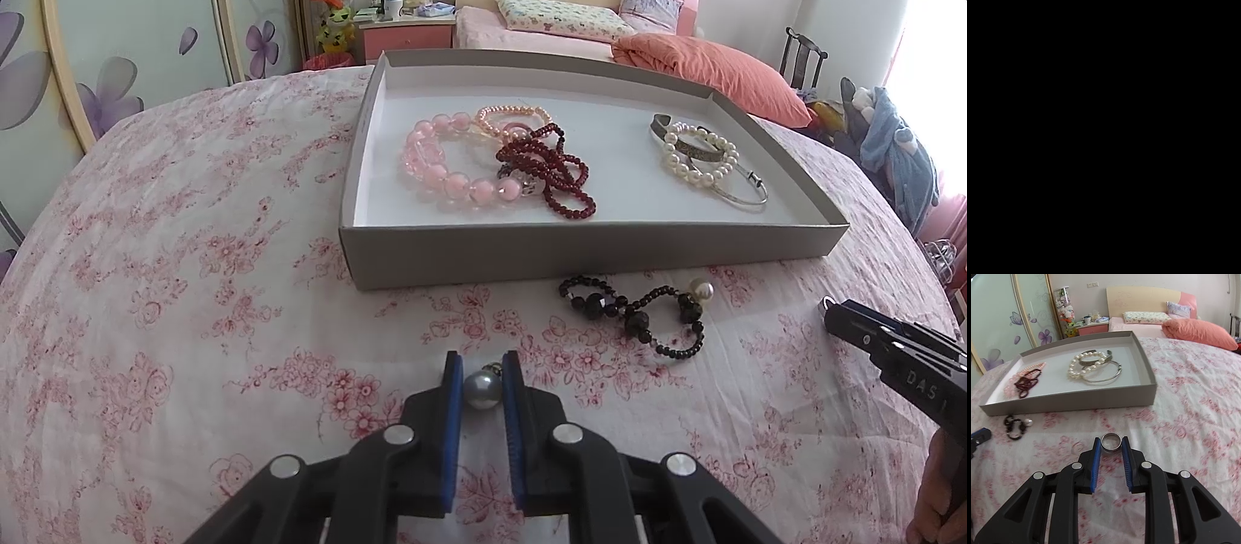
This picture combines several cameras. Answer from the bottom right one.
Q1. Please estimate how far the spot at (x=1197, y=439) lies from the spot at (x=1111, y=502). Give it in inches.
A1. about 4.4 in

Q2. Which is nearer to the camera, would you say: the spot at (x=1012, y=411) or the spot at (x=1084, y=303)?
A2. the spot at (x=1012, y=411)

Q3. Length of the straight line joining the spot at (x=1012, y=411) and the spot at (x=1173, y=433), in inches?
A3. about 9.2 in

